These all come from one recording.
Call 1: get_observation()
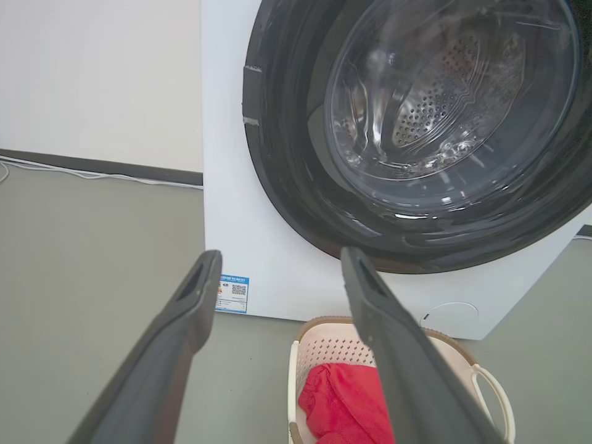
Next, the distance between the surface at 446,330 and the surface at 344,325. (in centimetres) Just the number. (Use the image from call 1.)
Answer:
29.9
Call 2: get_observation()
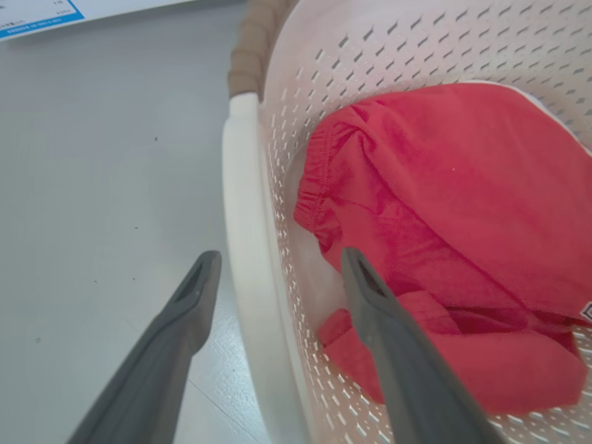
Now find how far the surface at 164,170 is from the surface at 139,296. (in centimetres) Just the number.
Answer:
10.0
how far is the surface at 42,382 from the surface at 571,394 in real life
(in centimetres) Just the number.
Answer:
34.7
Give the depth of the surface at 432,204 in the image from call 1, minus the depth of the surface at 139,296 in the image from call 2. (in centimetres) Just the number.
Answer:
27.5
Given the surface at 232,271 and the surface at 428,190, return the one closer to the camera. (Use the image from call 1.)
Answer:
surface at 428,190
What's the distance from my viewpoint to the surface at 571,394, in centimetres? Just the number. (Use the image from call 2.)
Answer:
15.2
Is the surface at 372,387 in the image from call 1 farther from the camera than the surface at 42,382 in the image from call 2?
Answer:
Yes
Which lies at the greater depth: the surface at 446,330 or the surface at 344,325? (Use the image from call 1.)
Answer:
surface at 446,330
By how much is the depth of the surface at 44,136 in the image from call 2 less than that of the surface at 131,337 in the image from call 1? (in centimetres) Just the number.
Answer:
36.0
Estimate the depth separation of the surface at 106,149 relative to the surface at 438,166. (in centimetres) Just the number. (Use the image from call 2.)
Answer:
5.0
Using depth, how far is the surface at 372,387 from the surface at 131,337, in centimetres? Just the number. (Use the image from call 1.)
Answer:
47.4
